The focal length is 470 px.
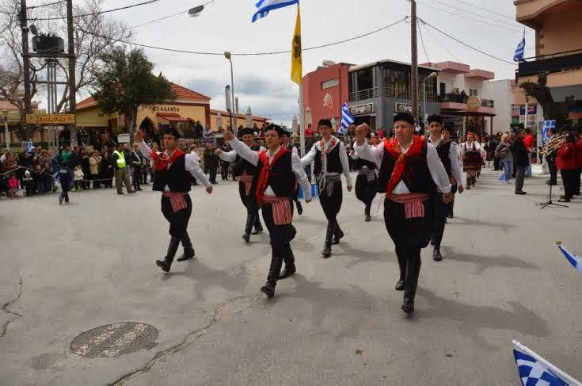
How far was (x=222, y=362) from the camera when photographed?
11.9 feet

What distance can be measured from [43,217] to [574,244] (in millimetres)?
10845

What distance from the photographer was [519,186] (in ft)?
42.4

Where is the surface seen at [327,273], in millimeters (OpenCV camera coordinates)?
(458, 1006, 5938)

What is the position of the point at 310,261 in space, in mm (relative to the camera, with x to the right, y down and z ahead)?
(274, 944, 6547)

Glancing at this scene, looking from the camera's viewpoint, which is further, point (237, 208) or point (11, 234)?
point (237, 208)

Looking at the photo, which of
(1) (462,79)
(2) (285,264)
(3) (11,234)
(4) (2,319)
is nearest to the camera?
(4) (2,319)

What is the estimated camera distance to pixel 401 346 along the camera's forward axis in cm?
380

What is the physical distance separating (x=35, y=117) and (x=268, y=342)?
1913cm

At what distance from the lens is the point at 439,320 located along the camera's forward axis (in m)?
4.30

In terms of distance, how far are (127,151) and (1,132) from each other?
23.2 m

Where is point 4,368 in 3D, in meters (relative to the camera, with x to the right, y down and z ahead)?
(-2.22, 1.35, 3.65)

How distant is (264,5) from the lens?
10.6 metres

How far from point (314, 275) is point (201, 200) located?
8.04 metres

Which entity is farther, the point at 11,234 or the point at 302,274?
the point at 11,234

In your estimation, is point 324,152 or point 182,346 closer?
point 182,346

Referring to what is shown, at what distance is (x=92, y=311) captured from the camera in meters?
4.88

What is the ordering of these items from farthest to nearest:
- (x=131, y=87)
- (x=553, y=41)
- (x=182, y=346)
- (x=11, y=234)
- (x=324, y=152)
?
(x=131, y=87), (x=553, y=41), (x=11, y=234), (x=324, y=152), (x=182, y=346)

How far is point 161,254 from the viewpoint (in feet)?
23.7

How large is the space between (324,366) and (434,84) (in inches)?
1625

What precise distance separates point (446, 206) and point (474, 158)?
6.55 metres

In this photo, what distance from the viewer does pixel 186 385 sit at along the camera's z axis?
3.33 metres

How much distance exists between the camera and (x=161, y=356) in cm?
380
